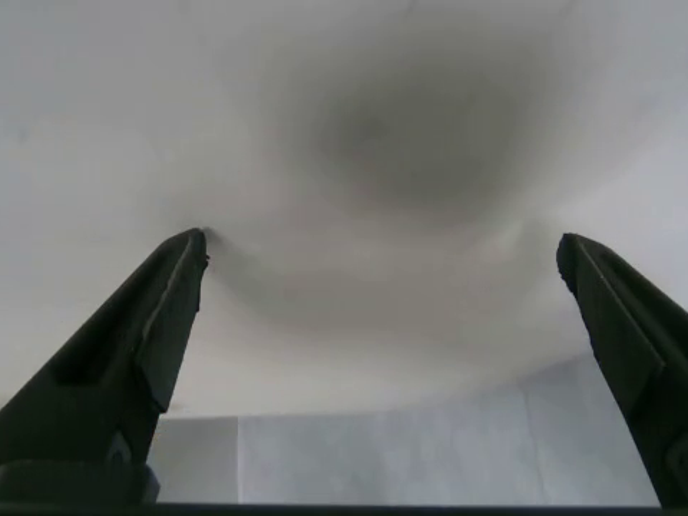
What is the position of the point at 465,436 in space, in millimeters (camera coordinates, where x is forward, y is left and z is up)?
(668, -174, -255)

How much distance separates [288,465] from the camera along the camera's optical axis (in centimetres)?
82.7

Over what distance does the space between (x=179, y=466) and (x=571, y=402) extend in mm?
579

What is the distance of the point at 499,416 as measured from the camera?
2.122 feet

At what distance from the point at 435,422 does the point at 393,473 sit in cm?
10.6

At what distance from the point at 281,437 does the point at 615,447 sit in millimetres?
534

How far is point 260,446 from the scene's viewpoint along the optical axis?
860 mm

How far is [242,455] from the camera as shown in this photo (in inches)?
32.91

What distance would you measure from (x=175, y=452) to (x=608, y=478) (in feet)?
1.989

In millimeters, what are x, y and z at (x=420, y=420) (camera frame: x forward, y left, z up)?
(713, -117, -247)

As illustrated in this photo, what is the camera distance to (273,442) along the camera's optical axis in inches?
33.55

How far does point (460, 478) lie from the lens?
659 mm

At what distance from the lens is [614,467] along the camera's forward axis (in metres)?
0.555

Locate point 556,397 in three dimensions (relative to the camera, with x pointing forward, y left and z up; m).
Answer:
(0.610, -0.279, -0.183)

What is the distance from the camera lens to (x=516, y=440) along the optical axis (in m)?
0.627

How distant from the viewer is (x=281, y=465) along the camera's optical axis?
0.827 metres
